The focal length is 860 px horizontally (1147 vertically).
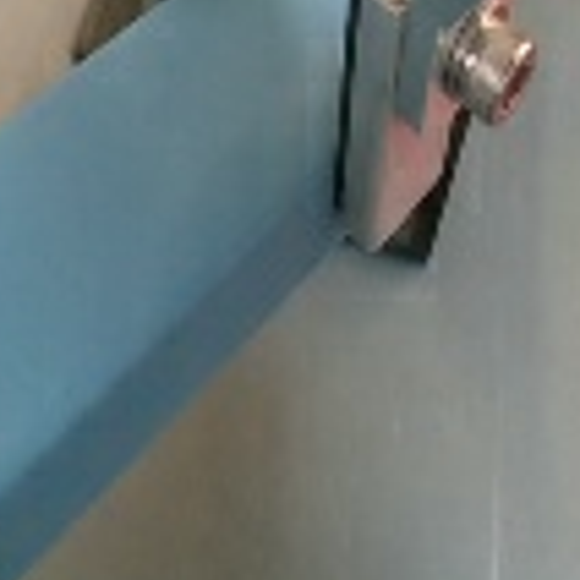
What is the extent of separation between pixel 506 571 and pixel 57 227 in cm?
14.0

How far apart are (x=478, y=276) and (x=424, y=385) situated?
3.5 centimetres

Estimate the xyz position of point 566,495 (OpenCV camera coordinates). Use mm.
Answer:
(72, 40, 227)

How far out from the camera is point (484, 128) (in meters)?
0.280

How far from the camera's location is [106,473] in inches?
5.01

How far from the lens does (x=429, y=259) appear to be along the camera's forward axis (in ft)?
0.837

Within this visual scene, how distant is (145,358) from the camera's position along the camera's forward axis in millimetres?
121

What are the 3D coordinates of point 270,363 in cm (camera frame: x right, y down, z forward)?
(-0.5, 1.5, 23.4)

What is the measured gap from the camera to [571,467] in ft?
0.756

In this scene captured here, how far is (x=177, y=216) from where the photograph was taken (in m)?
0.129

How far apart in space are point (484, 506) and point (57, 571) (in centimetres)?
10.8

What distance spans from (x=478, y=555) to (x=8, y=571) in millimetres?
131

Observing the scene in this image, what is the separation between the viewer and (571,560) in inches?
8.61

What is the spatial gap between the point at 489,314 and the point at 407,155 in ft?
0.398

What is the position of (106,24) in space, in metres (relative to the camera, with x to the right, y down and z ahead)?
(-0.051, -0.055, 0.233)

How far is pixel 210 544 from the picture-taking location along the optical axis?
21.0 centimetres

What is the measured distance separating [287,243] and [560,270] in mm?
145

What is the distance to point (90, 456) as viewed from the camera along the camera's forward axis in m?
0.122
